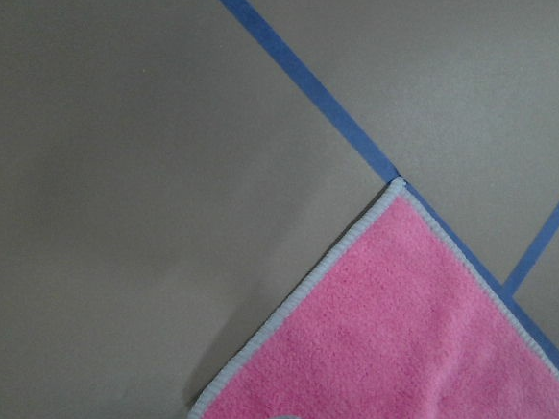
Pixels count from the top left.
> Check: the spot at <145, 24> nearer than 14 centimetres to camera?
no
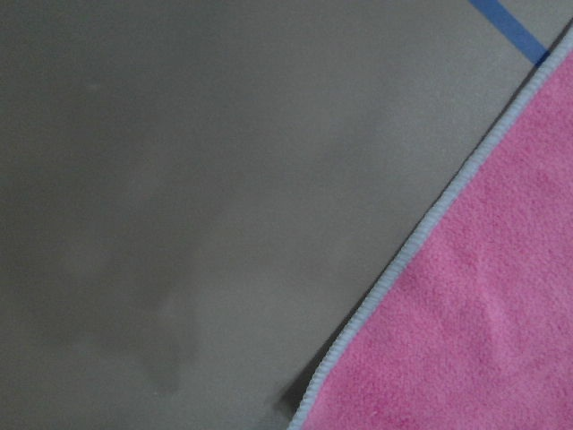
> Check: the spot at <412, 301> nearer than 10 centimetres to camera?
no
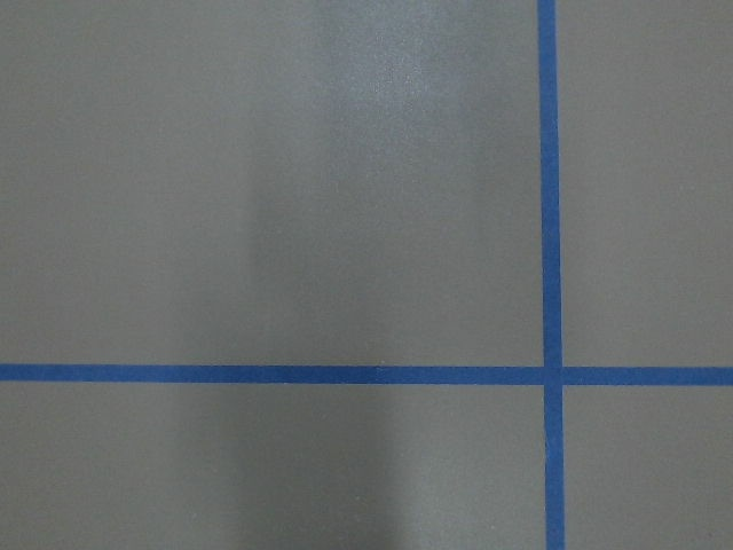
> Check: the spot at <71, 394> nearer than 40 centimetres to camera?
yes
